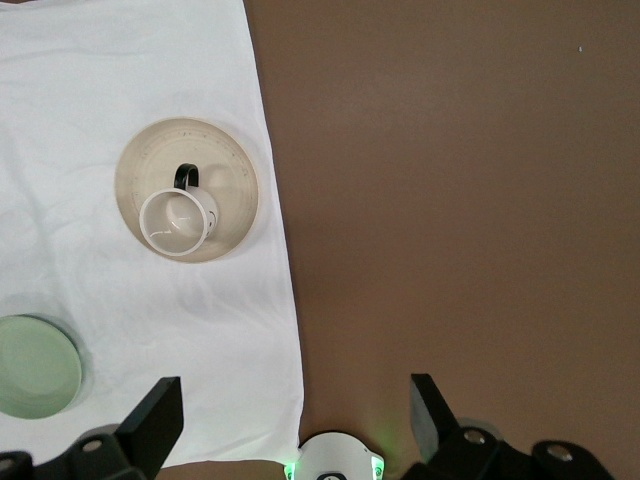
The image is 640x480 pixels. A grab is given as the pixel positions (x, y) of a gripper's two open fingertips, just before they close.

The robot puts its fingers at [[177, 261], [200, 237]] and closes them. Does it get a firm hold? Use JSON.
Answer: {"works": false, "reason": "finger_hits_object"}

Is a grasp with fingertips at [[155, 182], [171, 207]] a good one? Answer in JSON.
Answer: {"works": true}

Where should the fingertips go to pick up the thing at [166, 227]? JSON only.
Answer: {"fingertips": [[171, 182], [218, 226]]}

